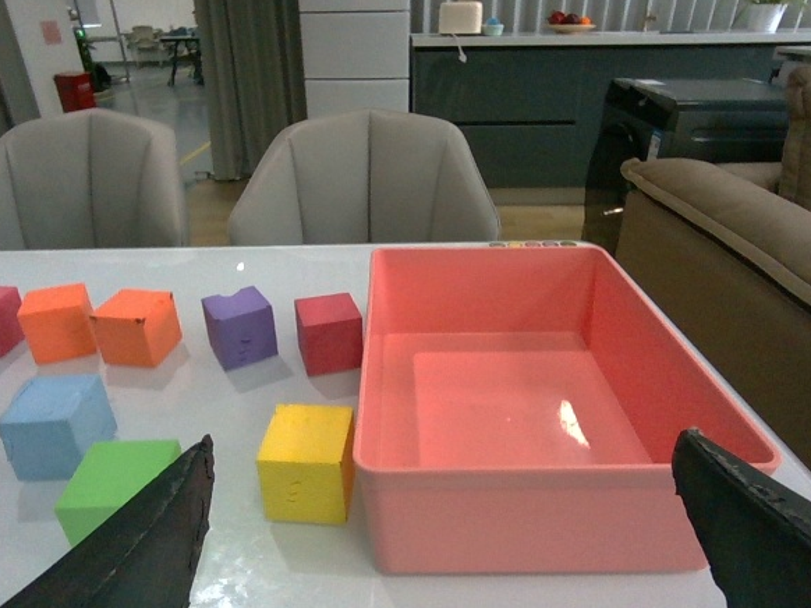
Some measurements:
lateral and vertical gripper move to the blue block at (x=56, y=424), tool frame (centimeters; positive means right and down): [-25, 20]
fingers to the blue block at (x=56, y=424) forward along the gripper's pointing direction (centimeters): 25
